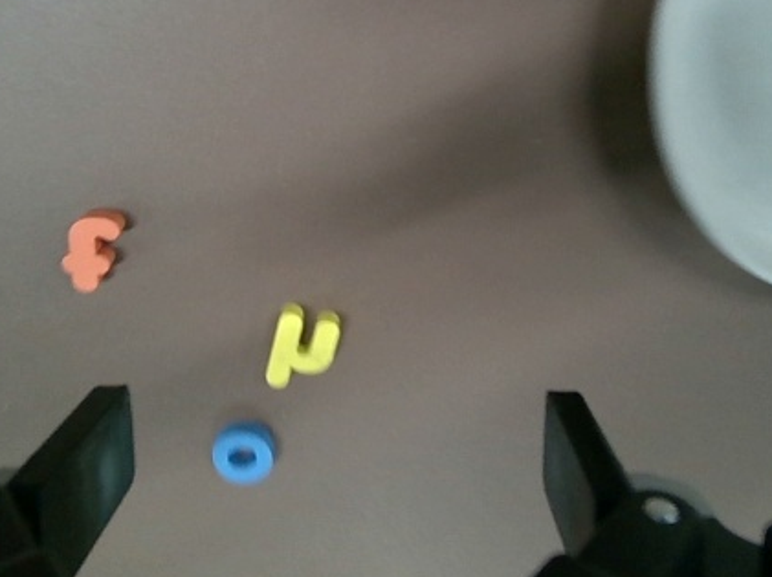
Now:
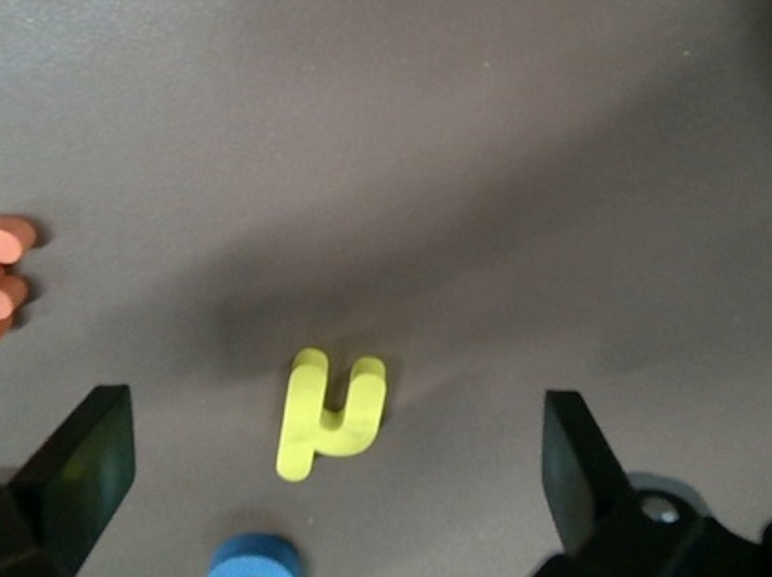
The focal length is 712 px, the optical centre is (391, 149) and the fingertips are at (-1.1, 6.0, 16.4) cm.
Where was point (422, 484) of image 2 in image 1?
[358, 394]
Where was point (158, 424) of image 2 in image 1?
[190, 346]
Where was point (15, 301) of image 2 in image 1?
[111, 262]
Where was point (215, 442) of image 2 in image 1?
[226, 359]
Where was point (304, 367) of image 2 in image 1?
[288, 315]
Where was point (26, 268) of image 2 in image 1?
[120, 242]
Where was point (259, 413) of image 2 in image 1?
[256, 341]
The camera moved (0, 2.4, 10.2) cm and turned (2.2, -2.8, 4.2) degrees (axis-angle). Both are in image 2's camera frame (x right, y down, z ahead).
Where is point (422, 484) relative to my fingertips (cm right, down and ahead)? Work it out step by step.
Same point in image 1: (358, 394)
Lens distortion: small
Corrected for the turn = (358, 394) rotated by (-2.2, 2.8, -4.2) degrees = (412, 425)
Shift in y = 425 - 484 = -59 px
Pixels from centre = 425 - 149 = 276 px
Depth = (focal length · move down - pixels from centre · move ahead) / shift = (712 · 2.4 - 276 · 10.2) / (-59) = (1708.8 - 2815.2) / (-59) = -1106.4 / (-59) = 18.8 cm
Right of the camera = (x - centre x) · depth / focal length = (422 - 391) · 18.8 / 712 = 0.8 cm
Down from the camera = (y - centre y) · depth / focal length = (484 - 149) · 18.8 / 712 = 8.8 cm
Offset = (right, down, depth) - fingertips = (0.8, 8.8, 18.8) - (-1.1, 6.0, 16.4) = (1.9, 2.8, 2.4) cm
Would closing now pinch that exact spot? no
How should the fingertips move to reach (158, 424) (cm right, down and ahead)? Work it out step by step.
Same point in image 1: (190, 346)
Lens distortion: small
Corrected for the turn = (190, 346) rotated by (-2.2, 2.8, -4.2) degrees = (241, 386)
Shift in x = 241 - 158 = 83 px
Pixels from centre = 241 - 391 = -150 px
Depth = (focal length · move right - pixels from centre · move ahead) / shift = (712 · 0 - (-150) · 10.2) / 83 = (0 - (-1530)) / 83 = 1530 / 83 = 18.4 cm
Right of the camera = (x - centre x) · depth / focal length = (158 - 391) · 18.4 / 712 = -6.0 cm
Down from the camera = (y - centre y) · depth / focal length = (424 - 149) · 18.4 / 712 = 7.1 cm
Offset = (right, down, depth) - fingertips = (-6.0, 7.1, 18.4) - (-1.1, 6.0, 16.4) = (-4.9, 1.1, 2.0) cm
Would closing now pinch that exact spot? no
